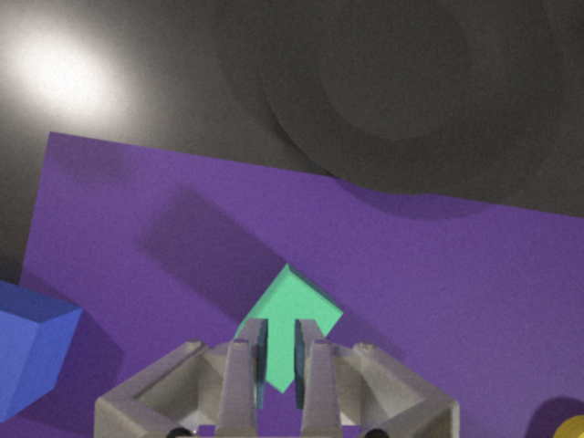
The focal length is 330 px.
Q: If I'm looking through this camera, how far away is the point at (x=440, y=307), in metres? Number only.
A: 0.23
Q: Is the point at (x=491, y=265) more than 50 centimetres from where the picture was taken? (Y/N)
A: N
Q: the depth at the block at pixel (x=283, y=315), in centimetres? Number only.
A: 18
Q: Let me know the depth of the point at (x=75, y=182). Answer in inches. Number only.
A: 9
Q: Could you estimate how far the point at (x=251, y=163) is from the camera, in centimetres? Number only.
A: 23
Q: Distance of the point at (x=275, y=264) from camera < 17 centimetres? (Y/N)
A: N
